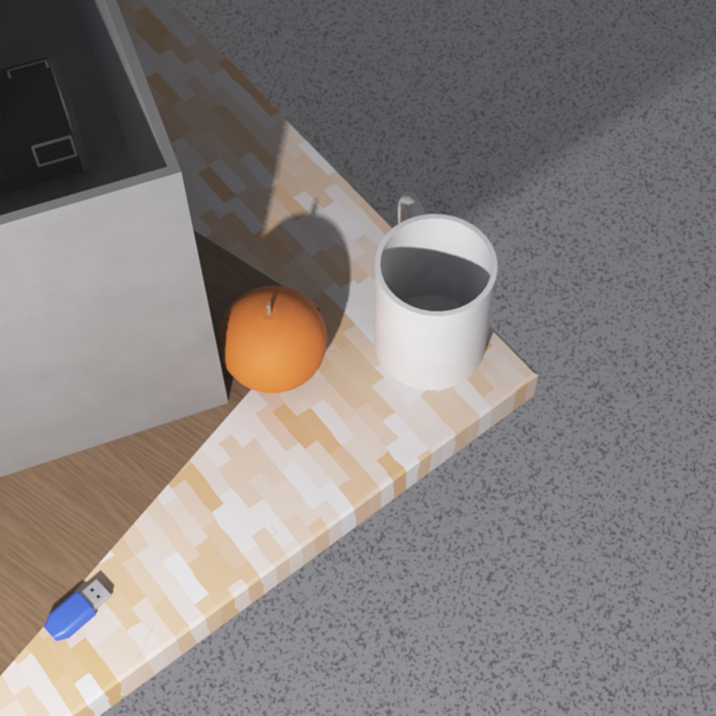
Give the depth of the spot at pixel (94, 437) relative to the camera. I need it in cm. 75 centimeters
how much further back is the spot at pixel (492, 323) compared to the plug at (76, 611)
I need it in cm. 112 centimeters
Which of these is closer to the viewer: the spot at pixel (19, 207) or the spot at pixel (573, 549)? The spot at pixel (19, 207)
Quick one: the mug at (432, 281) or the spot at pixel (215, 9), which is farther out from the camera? The spot at pixel (215, 9)
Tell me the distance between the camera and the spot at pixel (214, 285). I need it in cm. 81 centimeters
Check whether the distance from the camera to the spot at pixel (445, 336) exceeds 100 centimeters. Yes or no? No
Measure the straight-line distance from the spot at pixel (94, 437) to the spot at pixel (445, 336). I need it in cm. 21 centimeters
